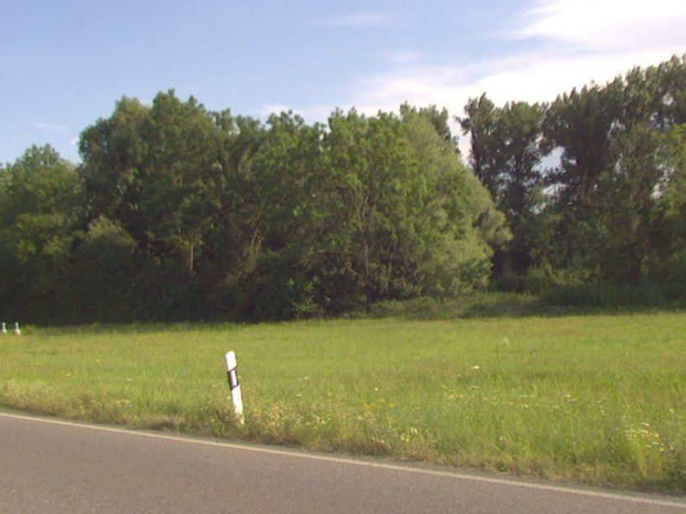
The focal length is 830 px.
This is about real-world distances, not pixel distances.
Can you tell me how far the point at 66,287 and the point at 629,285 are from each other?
46754mm

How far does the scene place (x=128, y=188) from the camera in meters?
69.9

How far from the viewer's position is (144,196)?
2466 inches

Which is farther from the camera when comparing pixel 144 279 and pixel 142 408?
pixel 144 279

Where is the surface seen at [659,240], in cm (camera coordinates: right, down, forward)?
(1750, -85, 4689)

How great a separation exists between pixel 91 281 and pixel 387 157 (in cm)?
2924

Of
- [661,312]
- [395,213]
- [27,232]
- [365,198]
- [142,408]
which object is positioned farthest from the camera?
[27,232]

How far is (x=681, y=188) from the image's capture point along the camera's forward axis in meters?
44.0

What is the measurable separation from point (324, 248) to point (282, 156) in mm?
6742

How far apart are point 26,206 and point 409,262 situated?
117 feet

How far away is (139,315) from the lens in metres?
63.3

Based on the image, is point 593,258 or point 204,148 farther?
point 204,148

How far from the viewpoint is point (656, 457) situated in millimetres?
7427

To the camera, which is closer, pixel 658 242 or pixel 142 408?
pixel 142 408

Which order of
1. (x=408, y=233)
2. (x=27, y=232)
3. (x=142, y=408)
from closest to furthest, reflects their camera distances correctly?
(x=142, y=408) → (x=408, y=233) → (x=27, y=232)

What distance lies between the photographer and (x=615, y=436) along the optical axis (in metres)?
8.51

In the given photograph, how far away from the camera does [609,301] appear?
43322 mm

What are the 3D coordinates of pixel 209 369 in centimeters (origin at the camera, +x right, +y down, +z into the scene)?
(-367, 297, 2236)

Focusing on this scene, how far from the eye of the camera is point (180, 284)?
61378mm

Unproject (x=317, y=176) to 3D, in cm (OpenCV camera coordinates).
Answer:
(-158, -460, 4931)

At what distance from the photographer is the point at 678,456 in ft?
22.2

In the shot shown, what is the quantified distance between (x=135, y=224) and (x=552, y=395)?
212ft

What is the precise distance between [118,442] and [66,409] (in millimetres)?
3239
